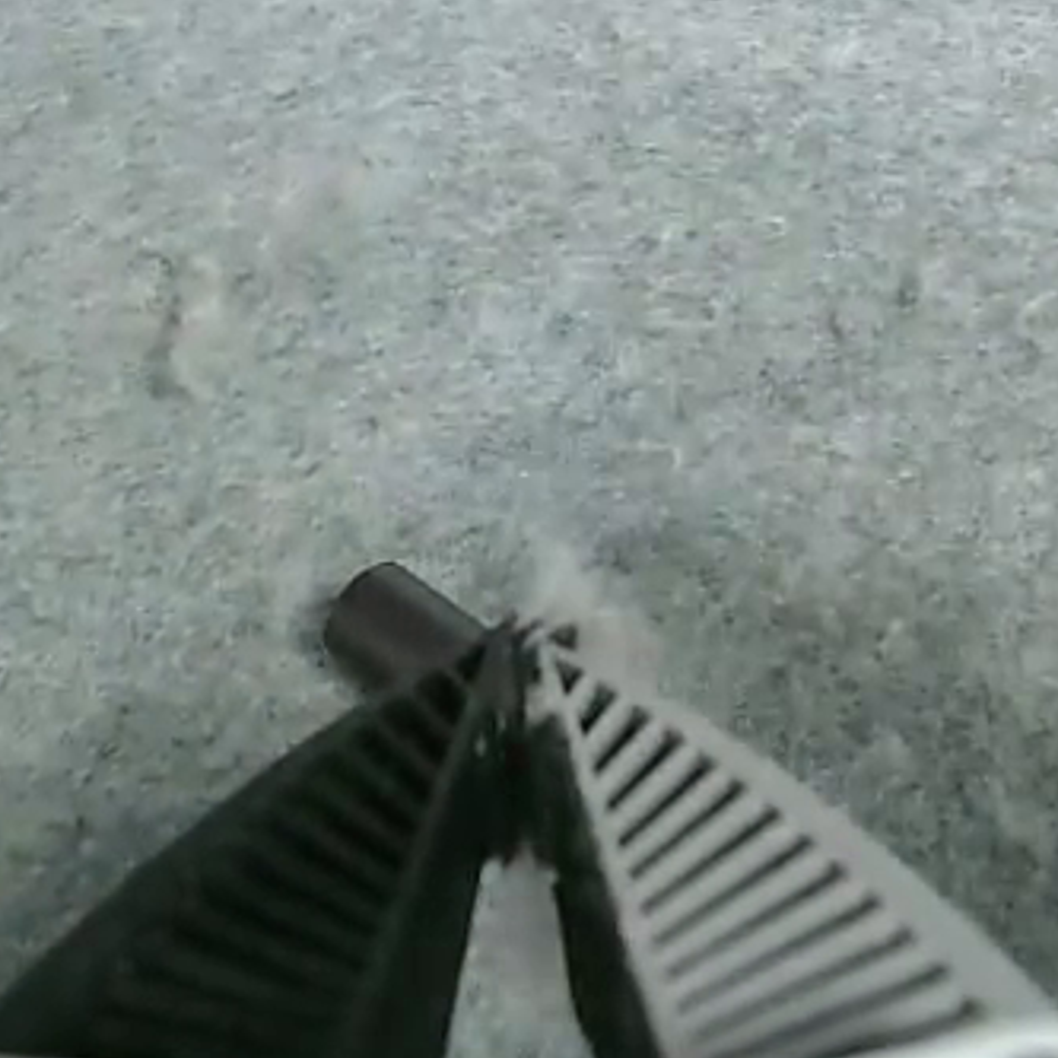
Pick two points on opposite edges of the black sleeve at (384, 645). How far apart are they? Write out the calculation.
True span: about 1.9 cm
Edges: (350, 680), (437, 593)
Span in pixels = sqrt((437 - 350)^2 + (680 - 593)^2) = 123 px
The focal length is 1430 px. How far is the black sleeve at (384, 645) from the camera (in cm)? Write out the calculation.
Depth = focal length * true span / span in pixels = 1430 * 1.9 / 123 = 22.1 cm
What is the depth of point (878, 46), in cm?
33.9
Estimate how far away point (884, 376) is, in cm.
26.4
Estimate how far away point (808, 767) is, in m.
0.210
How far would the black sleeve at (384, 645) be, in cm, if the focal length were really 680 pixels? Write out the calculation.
Depth = focal length * true span / span in pixels = 680 * 1.9 / 123 = 10.5 cm
